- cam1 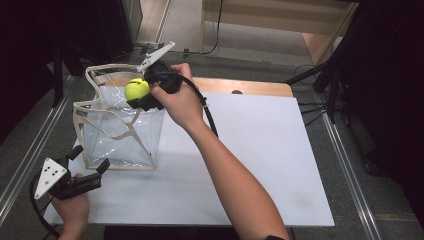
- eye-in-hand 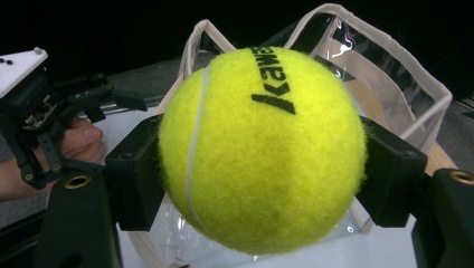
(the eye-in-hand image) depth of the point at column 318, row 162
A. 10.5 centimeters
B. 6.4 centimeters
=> B.
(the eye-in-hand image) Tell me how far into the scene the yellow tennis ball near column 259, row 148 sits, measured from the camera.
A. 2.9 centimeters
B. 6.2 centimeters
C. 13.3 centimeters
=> B.
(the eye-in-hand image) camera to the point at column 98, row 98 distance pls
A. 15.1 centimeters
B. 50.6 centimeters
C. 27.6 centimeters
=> C.
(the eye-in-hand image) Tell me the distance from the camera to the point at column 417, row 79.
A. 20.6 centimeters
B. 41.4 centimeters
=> A.
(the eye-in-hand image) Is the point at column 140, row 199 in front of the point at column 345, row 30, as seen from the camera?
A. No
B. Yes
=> B.
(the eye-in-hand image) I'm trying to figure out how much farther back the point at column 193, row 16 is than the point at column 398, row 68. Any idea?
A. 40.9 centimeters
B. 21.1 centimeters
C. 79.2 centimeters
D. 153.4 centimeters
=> C.
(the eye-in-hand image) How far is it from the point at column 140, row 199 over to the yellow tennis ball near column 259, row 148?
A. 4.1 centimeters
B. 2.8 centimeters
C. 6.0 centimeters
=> A.
